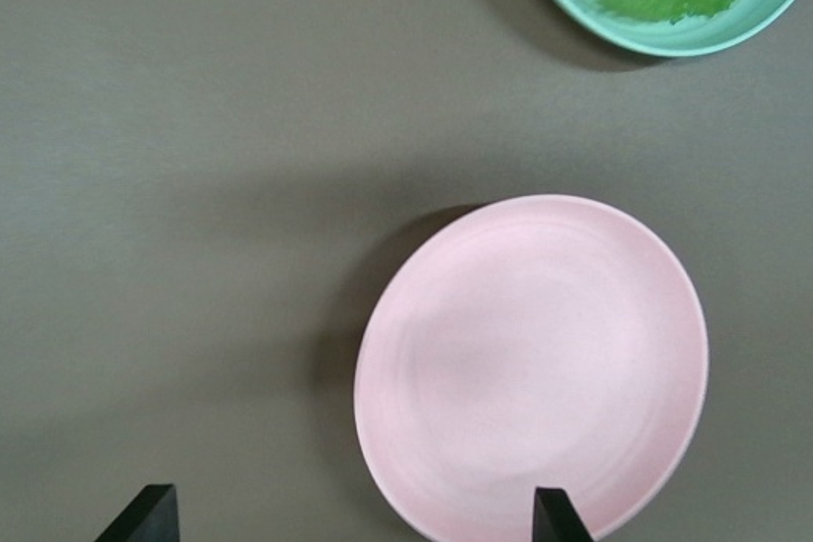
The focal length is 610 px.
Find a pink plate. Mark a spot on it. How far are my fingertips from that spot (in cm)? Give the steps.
Where the fingertips would meet: at (354, 524), depth ≈ 16.4 cm
Pink plate: at (531, 374), depth ≈ 34.0 cm
Ahead = object depth − fingertip depth = 34.0 − 16.4 = 17.6 cm
Right of the fingertips ≈ 8.9 cm
Down from the fingertips ≈ -1.8 cm
Total distance = √(ahead² + right² + down²) = √(17.6² + 8.9² + (-1.8)²) = 19.8 cm
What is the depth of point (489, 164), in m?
0.32
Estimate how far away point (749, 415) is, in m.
0.39
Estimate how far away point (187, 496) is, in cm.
30.7
